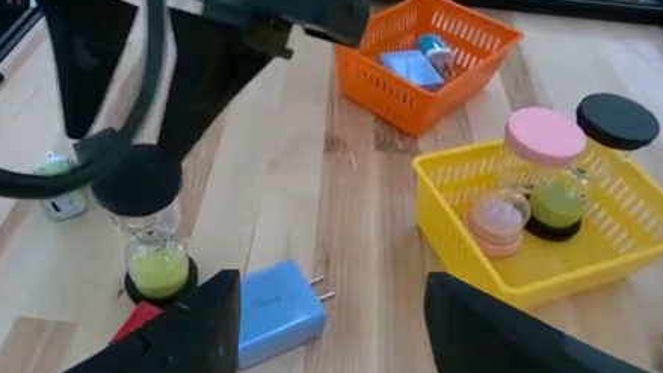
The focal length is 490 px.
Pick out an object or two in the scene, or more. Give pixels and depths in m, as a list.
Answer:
- light-blue block (280, 305): 0.278 m

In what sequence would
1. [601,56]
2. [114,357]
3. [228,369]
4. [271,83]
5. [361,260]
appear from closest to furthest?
[114,357], [228,369], [361,260], [271,83], [601,56]

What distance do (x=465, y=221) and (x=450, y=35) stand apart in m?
0.23

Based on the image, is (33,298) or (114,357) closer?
(114,357)

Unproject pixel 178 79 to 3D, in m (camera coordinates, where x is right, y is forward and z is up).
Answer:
(-0.062, 0.196, 0.044)

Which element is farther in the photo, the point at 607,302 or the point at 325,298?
the point at 607,302

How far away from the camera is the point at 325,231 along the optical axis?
0.35m

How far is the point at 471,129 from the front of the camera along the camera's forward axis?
46.1 cm

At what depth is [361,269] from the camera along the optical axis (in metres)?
0.34

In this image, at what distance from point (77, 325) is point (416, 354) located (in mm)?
206

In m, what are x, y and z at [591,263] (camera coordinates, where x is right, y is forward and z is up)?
(0.184, 0.362, -0.055)

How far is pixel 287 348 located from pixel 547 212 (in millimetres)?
211

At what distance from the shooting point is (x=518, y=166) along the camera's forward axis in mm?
314

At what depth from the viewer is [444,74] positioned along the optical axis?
48.8 centimetres

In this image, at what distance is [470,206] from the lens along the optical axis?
368mm

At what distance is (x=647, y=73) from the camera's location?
1.864 ft

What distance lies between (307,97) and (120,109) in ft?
0.56

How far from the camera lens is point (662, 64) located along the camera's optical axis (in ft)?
1.92
